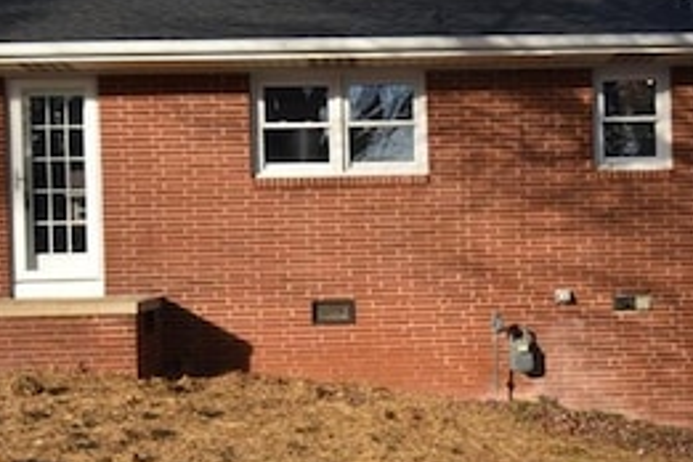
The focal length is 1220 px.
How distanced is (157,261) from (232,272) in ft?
2.40

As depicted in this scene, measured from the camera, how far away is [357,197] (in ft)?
39.7

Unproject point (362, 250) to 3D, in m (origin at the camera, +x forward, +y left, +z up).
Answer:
(12.10, -0.17, -0.20)

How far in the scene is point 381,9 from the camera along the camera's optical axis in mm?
12774

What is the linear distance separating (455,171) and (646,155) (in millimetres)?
1969

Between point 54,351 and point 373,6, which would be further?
point 373,6

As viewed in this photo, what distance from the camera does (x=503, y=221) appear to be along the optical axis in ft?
39.5

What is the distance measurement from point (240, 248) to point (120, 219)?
1.20 metres

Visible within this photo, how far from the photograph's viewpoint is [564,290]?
1201 cm

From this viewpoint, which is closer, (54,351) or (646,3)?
(54,351)

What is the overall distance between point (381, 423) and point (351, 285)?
7.82ft

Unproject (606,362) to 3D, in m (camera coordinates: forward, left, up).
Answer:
(12.01, -2.60, -1.31)

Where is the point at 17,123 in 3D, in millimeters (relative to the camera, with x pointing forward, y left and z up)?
(12285, 3223, 1056)

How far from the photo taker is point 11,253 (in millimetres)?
12240

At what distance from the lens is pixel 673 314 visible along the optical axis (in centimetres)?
1201

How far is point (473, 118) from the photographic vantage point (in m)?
12.1

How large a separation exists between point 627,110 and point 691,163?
84 centimetres

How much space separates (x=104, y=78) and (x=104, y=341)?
282cm

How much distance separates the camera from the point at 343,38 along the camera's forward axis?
458 inches

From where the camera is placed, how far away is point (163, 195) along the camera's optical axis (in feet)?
39.9
